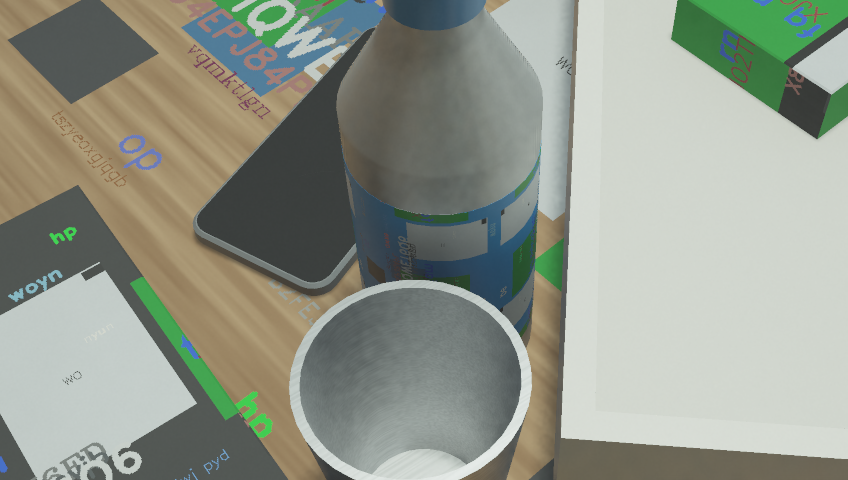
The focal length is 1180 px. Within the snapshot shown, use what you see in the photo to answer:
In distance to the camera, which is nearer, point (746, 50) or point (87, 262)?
point (87, 262)

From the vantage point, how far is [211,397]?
0.37m

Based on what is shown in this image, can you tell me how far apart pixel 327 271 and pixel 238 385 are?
5.8 cm

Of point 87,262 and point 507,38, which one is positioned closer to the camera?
point 507,38

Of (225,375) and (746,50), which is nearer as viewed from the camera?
(225,375)

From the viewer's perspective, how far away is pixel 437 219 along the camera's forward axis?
1.196ft

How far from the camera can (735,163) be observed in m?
0.51

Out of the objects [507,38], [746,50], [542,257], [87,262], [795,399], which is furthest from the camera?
[746,50]

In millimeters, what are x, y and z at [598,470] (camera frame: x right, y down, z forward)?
(54, 71, 364)

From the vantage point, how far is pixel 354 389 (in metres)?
0.39

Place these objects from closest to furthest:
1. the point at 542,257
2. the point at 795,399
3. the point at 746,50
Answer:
the point at 795,399
the point at 542,257
the point at 746,50

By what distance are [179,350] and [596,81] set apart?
18.1 cm

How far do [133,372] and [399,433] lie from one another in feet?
0.32

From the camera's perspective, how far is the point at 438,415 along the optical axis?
0.41 meters

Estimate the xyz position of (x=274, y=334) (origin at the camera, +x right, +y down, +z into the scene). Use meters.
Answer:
(-0.059, 0.037, 0.467)

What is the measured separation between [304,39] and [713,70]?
19.3 centimetres

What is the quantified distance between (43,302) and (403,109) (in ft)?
0.48

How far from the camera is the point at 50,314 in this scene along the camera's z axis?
0.39 metres

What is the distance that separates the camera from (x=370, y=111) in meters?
0.35

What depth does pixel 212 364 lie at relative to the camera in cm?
46.0

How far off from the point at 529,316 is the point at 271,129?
0.532ft

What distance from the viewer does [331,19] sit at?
57.9 centimetres

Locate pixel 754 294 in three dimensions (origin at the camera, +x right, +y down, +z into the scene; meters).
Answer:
(0.130, 0.021, 0.465)
